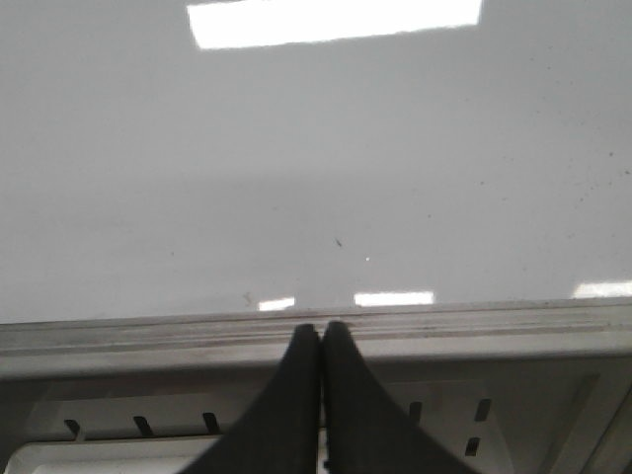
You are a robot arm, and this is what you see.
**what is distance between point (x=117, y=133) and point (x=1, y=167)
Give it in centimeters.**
It comes to 4.7 centimeters.

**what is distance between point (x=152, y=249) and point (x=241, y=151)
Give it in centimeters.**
It comes to 5.2 centimeters.

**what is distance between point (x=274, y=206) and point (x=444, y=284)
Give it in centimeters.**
It comes to 7.3 centimeters.

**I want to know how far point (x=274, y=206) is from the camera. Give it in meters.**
It's 0.192 meters away.

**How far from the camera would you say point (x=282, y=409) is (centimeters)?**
Approximately 7.7 centimeters.

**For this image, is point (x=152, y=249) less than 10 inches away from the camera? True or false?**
true

